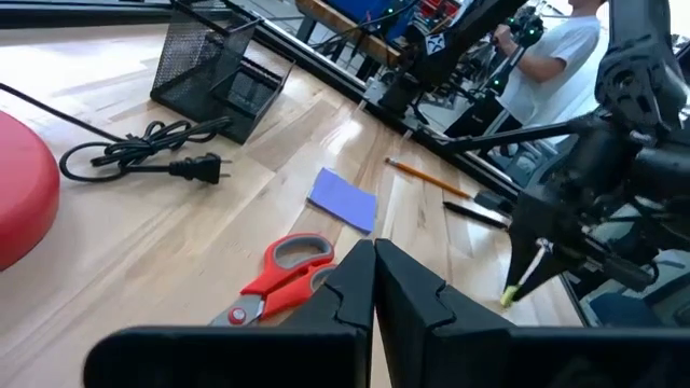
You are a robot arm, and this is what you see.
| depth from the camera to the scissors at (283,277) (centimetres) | 25.2 |
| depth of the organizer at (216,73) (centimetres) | 37.1 |
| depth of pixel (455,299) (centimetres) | 6.8 |
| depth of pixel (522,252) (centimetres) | 38.5 |
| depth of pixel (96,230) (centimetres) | 21.5 |
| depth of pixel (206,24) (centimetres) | 31.3 |
